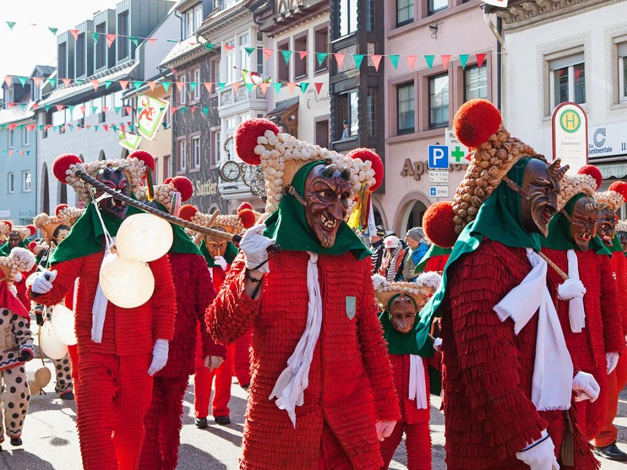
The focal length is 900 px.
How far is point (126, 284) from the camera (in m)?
4.94
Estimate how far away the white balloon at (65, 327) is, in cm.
684.0
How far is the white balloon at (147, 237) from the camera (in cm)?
482.0
